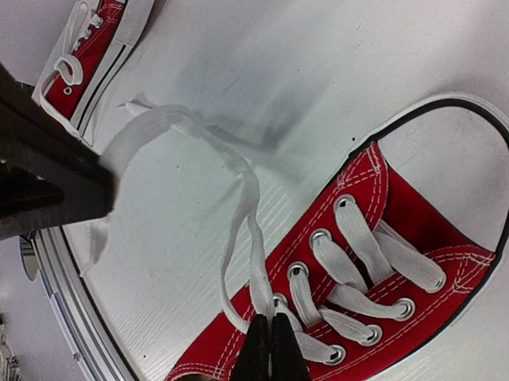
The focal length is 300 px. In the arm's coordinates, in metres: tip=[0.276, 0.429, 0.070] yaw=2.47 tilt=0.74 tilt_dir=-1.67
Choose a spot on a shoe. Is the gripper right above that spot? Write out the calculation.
Shoe: at (394, 251)
Where the gripper would land: (278, 322)
Offset right in the image ≈ 0.037 m
Offset up in the image ≈ 0.023 m
Image right, in the arm's axes = (cos(yaw), sin(yaw)) = (cos(2.47), sin(2.47)) = (-0.783, 0.622)
Image up, in the arm's axes = (-sin(yaw), cos(yaw)) = (-0.622, -0.783)
Move = offset right × image right + offset up × image up = 0.037 × (-0.783, 0.622) + 0.023 × (-0.622, -0.783) = (-0.043, 0.005) m
Target = tip + move = (0.276, 0.429) + (-0.043, 0.005) = (0.233, 0.434) m
Distance to move = √((-0.043)² + 0.005²) = 0.043 m
Lined up (within 0.02 m)? 0.043 ≥ 0.02, so no
